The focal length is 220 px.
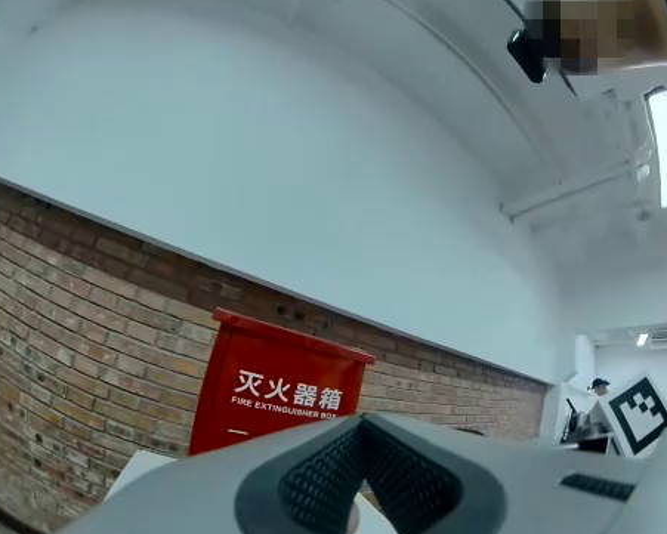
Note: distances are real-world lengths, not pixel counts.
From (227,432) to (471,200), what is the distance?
5.988 ft

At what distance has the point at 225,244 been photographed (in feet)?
2.323

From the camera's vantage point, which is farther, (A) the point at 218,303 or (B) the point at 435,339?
(B) the point at 435,339

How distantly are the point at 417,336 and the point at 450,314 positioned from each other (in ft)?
0.919

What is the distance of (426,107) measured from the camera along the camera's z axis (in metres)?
1.489

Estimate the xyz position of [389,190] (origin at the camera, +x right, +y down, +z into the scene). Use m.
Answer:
(0.272, -0.390, 1.083)

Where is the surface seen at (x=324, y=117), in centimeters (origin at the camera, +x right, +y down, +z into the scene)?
(-5.8, -73.7, 103.0)

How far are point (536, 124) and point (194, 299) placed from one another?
2465mm

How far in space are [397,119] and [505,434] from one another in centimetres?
267.0

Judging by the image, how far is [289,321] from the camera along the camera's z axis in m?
0.844

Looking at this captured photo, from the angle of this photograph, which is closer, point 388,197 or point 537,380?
point 388,197

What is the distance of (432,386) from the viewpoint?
105.8cm

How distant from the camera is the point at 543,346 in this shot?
164.3 cm

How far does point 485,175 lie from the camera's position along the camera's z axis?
171.0cm

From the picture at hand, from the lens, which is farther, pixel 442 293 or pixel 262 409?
pixel 442 293

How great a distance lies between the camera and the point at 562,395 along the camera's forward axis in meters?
1.663

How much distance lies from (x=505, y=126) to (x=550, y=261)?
7.005 ft

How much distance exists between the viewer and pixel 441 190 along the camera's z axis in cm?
129.6

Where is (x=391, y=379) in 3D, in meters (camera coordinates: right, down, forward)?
(0.272, 0.540, 0.959)

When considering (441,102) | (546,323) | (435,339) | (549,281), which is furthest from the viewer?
(549,281)

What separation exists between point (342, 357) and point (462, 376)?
1192 mm

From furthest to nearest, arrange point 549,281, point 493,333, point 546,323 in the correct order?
1. point 549,281
2. point 546,323
3. point 493,333

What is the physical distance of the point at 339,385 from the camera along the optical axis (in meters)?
0.442
